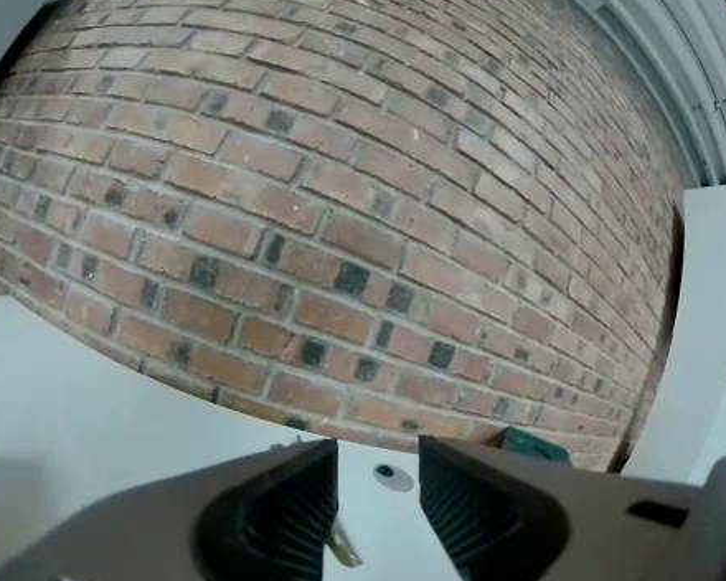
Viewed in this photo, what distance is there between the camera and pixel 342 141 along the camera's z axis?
1.117 ft

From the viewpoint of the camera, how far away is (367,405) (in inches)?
13.90

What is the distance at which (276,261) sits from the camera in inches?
12.83

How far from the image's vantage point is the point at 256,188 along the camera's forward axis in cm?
31.9

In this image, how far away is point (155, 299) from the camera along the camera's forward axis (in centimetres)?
29.2

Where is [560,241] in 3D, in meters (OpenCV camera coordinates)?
(0.402, -0.111, 0.430)

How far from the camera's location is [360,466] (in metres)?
0.279

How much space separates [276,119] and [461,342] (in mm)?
443

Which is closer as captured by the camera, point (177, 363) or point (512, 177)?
point (177, 363)

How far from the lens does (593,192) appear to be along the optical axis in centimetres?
45.7

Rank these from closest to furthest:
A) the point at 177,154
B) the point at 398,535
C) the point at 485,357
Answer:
1. the point at 398,535
2. the point at 177,154
3. the point at 485,357

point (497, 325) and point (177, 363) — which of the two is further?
point (497, 325)

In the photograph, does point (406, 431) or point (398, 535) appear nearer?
point (398, 535)

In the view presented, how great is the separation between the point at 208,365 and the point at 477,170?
516 millimetres

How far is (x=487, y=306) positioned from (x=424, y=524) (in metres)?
0.335

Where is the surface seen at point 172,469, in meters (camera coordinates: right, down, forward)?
(-0.178, 0.157, 0.162)

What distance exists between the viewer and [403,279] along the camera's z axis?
362mm

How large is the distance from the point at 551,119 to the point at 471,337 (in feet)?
1.752

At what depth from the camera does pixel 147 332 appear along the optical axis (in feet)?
0.948

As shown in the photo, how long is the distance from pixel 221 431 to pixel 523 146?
0.683 meters

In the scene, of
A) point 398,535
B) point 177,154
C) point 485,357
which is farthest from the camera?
point 485,357

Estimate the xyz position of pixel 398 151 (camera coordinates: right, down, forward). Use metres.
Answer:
(0.051, -0.213, 0.357)

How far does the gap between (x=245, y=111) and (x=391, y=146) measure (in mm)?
221
